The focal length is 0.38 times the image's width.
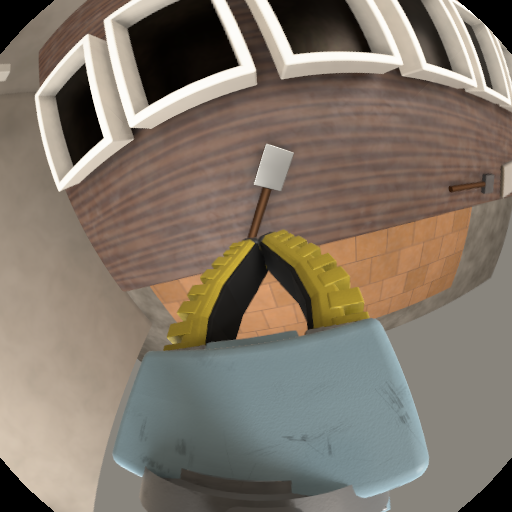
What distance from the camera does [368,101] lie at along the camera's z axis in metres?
0.316

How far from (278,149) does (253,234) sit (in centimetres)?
21.7

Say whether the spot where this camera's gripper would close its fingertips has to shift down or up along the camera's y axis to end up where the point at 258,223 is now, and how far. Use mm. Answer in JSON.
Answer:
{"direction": "up", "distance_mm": 79}

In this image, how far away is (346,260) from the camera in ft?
4.811

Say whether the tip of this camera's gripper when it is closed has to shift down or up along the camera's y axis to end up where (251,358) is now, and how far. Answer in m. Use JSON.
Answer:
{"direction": "down", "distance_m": 0.028}

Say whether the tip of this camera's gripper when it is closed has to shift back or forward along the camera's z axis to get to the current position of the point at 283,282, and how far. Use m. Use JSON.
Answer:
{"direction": "back", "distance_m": 0.024}

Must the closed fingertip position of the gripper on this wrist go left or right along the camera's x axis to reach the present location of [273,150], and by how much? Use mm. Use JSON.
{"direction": "right", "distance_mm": 33}

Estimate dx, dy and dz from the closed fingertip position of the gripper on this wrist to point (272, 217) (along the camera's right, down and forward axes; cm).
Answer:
(3.7, -9.7, 35.4)

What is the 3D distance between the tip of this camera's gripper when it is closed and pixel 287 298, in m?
1.617

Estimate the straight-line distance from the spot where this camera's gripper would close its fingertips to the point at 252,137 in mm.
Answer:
366

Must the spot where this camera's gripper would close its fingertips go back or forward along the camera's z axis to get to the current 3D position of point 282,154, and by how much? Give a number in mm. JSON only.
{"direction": "forward", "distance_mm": 257}

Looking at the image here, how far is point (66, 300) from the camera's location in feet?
3.331

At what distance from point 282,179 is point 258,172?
0.196ft

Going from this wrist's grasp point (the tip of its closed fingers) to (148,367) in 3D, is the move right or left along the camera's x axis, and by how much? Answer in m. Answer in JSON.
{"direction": "left", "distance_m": 0.041}

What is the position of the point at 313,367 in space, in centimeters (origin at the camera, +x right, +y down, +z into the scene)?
(1.3, 2.6, 3.9)

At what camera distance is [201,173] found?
1.429ft

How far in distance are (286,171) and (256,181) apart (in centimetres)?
7.4

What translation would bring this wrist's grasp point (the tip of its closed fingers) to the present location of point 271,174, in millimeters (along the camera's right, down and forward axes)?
(30, -185, 280)

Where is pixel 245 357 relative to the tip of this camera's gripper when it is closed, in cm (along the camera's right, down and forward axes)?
(-0.8, 2.8, -9.3)

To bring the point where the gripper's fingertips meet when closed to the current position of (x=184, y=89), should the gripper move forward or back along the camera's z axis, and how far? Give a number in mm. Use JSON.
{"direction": "forward", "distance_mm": 98}
